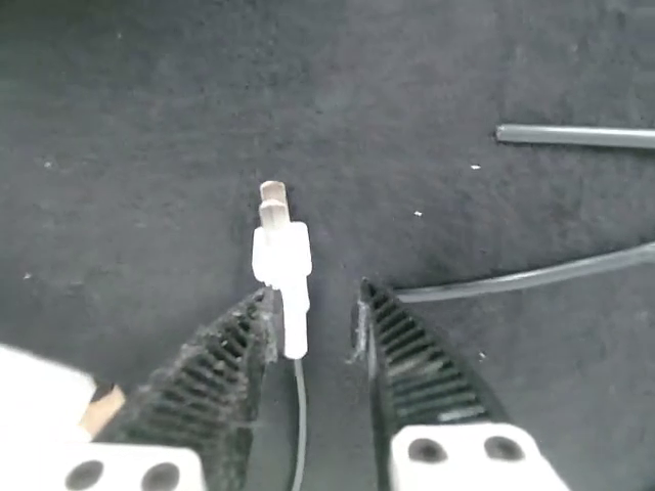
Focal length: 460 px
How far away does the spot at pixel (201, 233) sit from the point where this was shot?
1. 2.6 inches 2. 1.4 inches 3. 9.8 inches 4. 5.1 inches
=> 4.
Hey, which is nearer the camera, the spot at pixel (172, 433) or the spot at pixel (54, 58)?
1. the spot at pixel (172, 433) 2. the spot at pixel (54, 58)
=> 1.
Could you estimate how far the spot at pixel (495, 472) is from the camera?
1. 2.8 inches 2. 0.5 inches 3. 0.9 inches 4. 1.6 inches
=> 1.
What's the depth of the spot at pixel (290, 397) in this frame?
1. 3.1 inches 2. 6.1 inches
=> 2.
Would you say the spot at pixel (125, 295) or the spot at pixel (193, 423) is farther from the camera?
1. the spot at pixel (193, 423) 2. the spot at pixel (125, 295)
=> 2.
